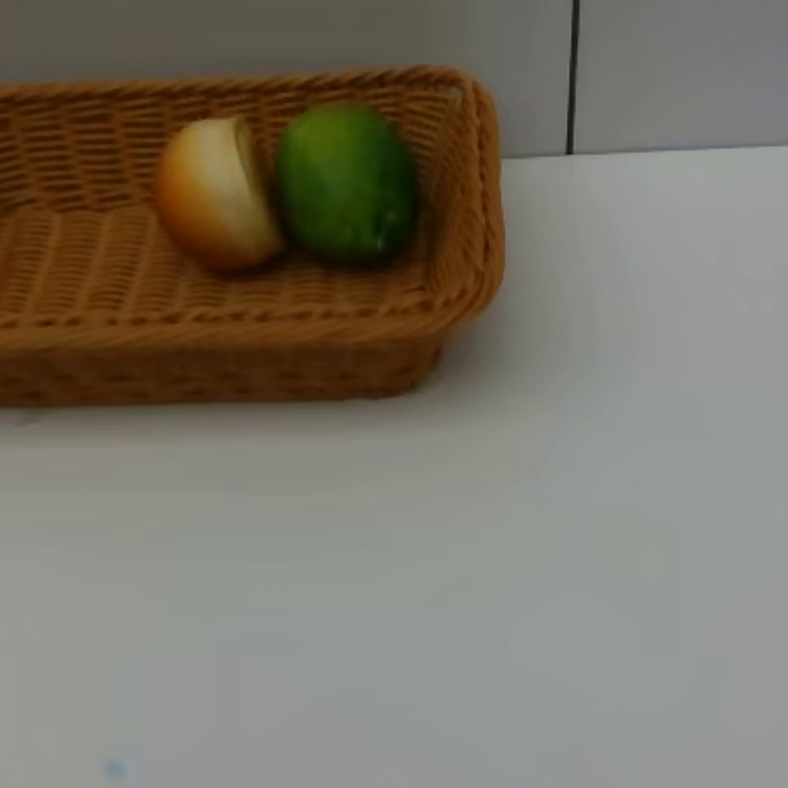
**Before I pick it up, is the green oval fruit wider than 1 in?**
yes

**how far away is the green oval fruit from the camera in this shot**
21.5 in

